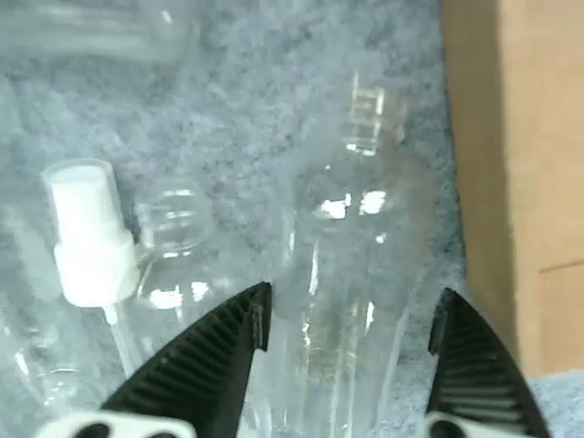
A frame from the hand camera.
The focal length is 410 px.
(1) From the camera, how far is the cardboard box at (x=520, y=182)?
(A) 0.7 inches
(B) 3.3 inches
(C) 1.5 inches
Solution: B
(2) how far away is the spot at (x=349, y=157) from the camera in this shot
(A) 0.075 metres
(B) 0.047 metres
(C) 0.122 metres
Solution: C
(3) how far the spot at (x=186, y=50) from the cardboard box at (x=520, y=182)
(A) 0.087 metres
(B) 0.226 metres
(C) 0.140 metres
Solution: A
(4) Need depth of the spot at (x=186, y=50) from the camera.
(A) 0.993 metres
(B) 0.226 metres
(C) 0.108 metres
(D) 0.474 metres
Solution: C
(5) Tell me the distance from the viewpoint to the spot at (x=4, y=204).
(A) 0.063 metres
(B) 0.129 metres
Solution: B
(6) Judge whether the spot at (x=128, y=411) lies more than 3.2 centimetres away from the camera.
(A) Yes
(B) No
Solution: A
